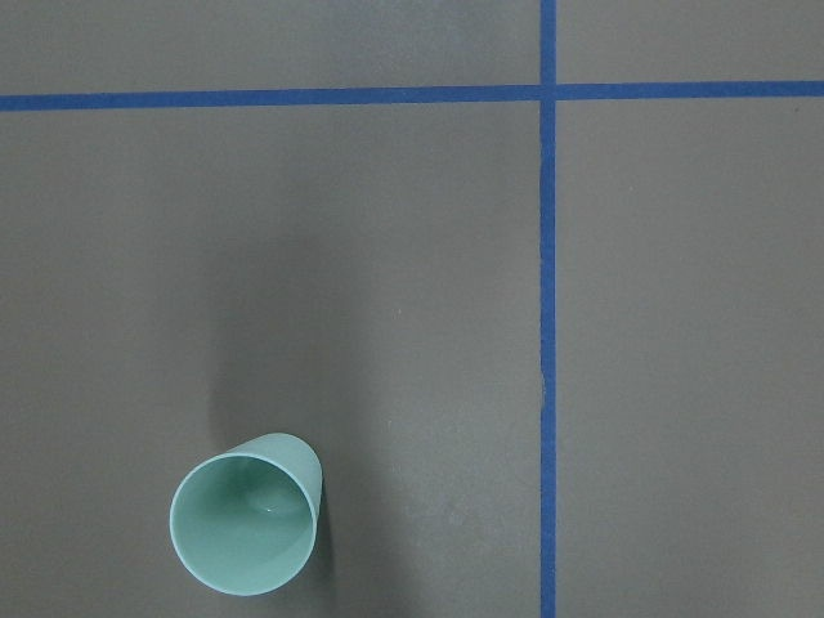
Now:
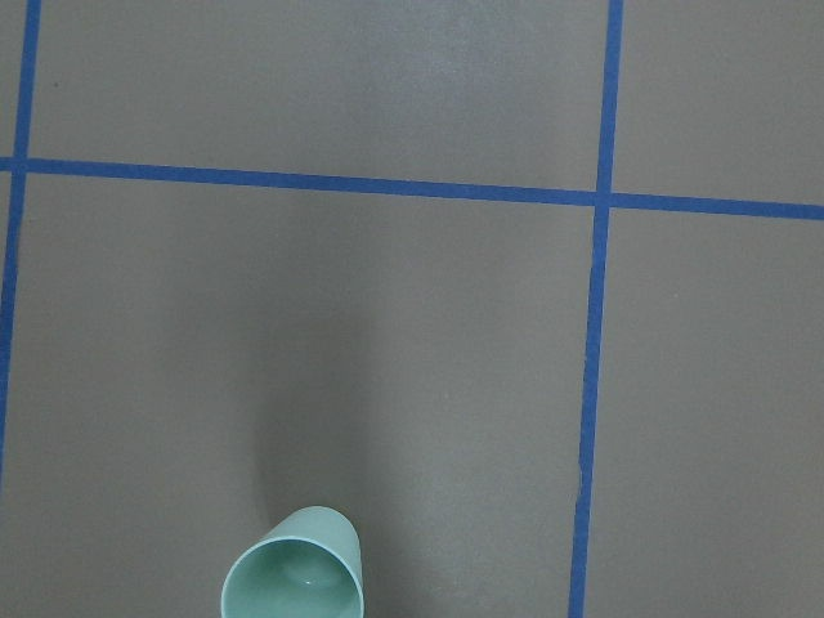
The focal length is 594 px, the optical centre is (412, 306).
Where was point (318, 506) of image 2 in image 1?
[280, 433]
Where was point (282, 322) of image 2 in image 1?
[225, 249]
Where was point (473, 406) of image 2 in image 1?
[428, 320]
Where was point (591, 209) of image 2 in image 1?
[537, 103]
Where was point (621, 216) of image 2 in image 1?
[567, 109]
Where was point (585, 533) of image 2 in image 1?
[552, 441]
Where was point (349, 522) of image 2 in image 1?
[311, 448]
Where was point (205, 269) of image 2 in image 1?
[140, 200]
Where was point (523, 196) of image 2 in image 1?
[464, 96]
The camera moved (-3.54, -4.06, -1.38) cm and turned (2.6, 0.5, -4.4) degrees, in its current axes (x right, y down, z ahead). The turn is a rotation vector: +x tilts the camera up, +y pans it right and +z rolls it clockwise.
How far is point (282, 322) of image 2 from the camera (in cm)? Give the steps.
Same point in image 1: (225, 249)
Lens distortion: small
Corrected for the turn = (225, 249) rotated by (-2.6, -0.5, 4.4) degrees = (224, 262)
Disparity in y = 262 − 322 = -60 px
Pixels from centre = 262 − 306 = -44 px
Depth = (focal length × move down − pixels from centre × move ahead) / disparity = (594 × (-4.06) − (-44) × (-1.38)) / (-60) = (-2411.64 − 60.72) / (-60) = -2472.36 / (-60) = 41.2 cm
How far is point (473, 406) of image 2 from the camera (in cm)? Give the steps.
Same point in image 1: (428, 320)
Lens distortion: small
Corrected for the turn = (428, 320) rotated by (-2.6, -0.5, 4.4) degrees = (421, 348)
Disparity in y = 348 − 406 = -58 px
Pixels from centre = 348 − 306 = 42 px
Depth = (focal length × move down − pixels from centre × move ahead) / disparity = (594 × (-4.06) − 42 × (-1.38)) / (-58) = (-2411.64 − (-57.96)) / (-58) = -2353.68 / (-58) = 40.6 cm
